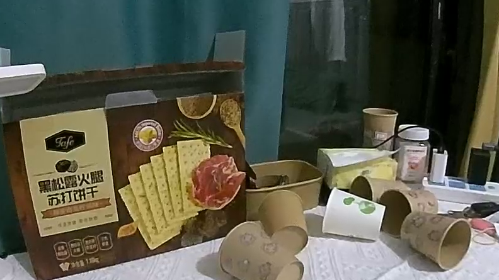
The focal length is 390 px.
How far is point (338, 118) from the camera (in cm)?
156.5
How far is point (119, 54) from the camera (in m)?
0.54
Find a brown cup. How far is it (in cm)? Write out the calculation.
Location: (440, 239)
Endpoints: (422, 254), (450, 215)
Apparent size = sqrt((450 - 422)**2 + (254 - 215)**2) = 48 px
Physical size ~ 6.6 cm
Depth = focal length * physical size / apparent size = 390 * 6.6 / 48 = 53.6 cm
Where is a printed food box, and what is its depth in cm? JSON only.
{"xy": [131, 173], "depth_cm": 48.0}
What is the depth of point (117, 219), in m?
0.48
